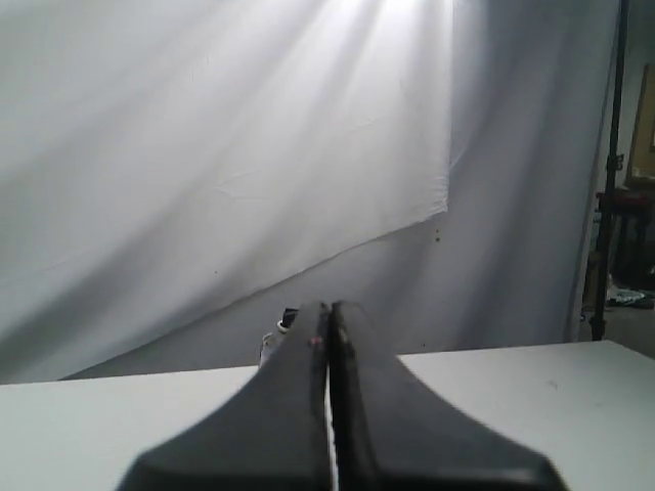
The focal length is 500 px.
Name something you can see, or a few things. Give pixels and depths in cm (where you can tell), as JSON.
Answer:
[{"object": "dark stand", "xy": [612, 152], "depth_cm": 126.5}, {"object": "spray can", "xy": [273, 340]}]

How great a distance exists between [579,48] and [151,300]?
1.111 metres

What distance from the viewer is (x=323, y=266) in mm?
1048

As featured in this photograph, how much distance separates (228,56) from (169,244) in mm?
351

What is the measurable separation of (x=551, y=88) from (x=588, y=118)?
0.133m

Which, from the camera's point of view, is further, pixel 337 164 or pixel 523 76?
pixel 523 76

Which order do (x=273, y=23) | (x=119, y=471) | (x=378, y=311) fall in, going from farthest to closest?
(x=378, y=311), (x=273, y=23), (x=119, y=471)

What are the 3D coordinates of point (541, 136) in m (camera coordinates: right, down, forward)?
(0.524, -0.209, 1.231)

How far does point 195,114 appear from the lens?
0.888 m

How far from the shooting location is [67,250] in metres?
0.833

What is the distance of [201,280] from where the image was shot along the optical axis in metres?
0.935

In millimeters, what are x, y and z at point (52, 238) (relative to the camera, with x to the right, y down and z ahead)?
(-441, 26, 822)

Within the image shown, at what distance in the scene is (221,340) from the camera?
0.974m

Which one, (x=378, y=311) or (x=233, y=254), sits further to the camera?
(x=378, y=311)

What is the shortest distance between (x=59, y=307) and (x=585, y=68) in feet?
4.066

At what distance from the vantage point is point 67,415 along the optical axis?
57.5 centimetres

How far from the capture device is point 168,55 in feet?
2.814

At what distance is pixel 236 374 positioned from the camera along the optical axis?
2.316 feet
